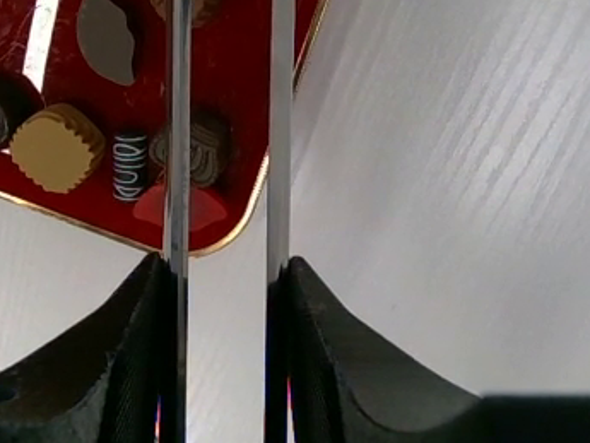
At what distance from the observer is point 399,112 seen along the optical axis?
22.8 cm

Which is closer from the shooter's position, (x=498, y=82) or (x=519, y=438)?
(x=519, y=438)

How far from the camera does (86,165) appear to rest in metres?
0.223

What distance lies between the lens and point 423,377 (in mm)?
84

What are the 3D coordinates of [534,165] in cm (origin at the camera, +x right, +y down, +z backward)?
(8.0, -1.9, -23.1)

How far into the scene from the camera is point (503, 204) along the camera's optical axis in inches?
9.33

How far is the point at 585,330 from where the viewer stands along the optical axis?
0.253 meters

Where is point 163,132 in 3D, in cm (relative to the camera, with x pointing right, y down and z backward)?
(-4.4, -3.0, -22.1)

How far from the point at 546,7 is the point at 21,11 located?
173 millimetres

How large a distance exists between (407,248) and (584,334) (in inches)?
2.82

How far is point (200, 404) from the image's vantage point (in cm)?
28.4

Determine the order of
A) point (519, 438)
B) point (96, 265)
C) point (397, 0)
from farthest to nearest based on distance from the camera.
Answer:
point (96, 265) → point (397, 0) → point (519, 438)

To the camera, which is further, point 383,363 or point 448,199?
point 448,199

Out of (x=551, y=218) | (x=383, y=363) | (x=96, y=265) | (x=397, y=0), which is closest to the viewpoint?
(x=383, y=363)

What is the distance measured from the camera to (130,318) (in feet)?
0.334

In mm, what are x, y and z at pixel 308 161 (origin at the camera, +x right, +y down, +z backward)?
(4, -21, -237)

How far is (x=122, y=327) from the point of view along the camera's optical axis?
0.099m

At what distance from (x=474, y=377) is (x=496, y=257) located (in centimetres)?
5.1

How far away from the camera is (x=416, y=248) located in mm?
247

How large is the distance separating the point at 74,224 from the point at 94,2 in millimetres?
90

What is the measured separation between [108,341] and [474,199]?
171mm

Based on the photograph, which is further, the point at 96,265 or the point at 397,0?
the point at 96,265

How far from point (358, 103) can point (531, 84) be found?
55mm
